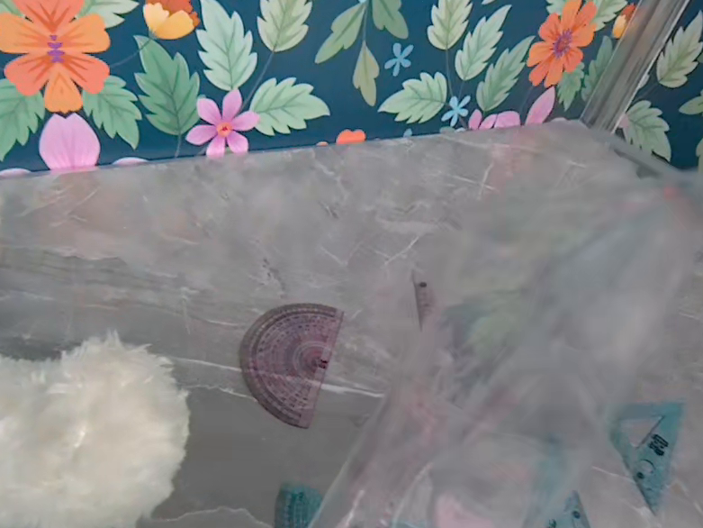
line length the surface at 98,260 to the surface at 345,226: 0.187m
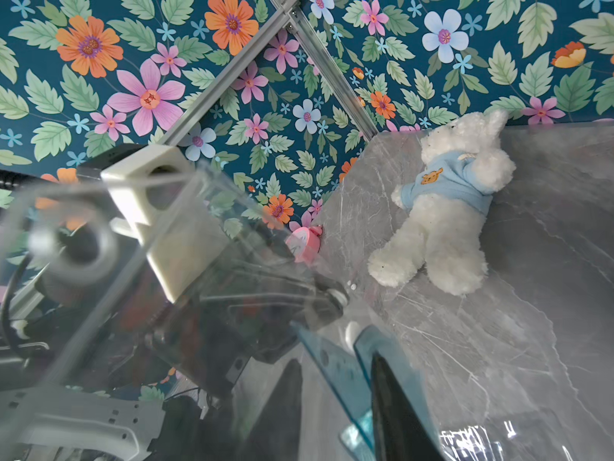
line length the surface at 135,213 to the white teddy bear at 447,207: 0.354m
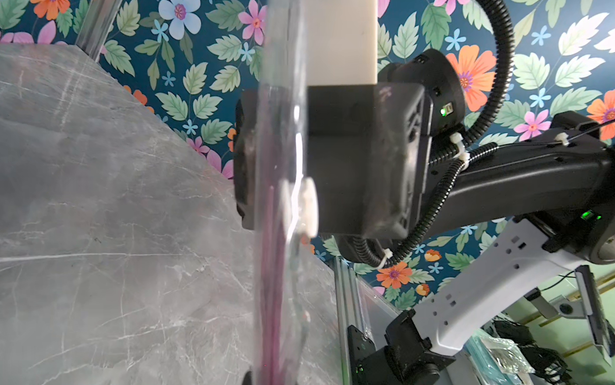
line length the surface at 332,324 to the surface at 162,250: 0.349m
